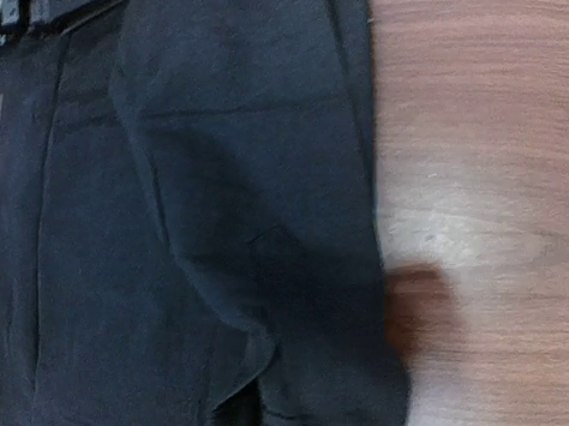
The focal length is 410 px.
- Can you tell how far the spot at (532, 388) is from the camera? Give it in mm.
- 165 mm.
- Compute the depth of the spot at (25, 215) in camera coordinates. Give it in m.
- 0.302 m.
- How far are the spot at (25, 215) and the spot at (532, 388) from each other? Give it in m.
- 0.383 m.
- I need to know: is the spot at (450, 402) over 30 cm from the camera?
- No.
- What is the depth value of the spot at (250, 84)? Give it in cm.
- 23.8 cm.
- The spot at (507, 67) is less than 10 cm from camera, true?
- No.
